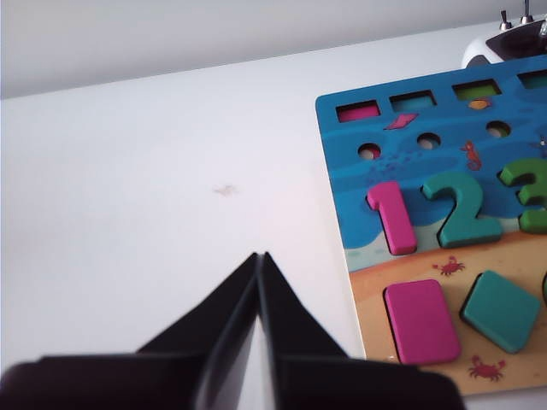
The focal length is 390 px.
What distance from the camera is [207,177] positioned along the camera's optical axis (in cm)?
34.1

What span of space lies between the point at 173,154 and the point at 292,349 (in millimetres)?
340

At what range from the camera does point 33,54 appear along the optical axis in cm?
45.5

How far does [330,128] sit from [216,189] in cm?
12.7

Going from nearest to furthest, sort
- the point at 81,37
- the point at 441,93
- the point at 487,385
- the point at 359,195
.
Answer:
1. the point at 487,385
2. the point at 359,195
3. the point at 441,93
4. the point at 81,37

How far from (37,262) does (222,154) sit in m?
0.175

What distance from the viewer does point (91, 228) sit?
0.308 metres

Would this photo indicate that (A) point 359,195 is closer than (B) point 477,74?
Yes

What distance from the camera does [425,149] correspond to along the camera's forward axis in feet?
0.712

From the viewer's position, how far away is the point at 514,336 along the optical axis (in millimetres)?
150

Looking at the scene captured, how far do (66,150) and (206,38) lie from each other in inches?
7.96

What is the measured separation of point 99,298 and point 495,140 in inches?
10.17

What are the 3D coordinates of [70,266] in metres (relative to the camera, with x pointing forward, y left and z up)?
(0.280, 0.151, -0.043)

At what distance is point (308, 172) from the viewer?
0.326 metres

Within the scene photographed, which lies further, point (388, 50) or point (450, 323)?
point (388, 50)

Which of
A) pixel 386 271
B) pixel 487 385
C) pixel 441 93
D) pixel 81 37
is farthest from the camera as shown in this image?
pixel 81 37

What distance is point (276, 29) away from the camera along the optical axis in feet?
1.508

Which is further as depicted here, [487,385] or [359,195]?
[359,195]

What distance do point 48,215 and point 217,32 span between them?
10.82 inches

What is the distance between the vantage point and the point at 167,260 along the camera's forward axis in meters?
0.270

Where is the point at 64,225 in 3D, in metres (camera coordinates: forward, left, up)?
(0.316, 0.175, -0.015)

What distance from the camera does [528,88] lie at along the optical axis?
0.783 feet

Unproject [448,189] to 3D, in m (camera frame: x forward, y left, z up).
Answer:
(0.194, -0.083, 0.008)
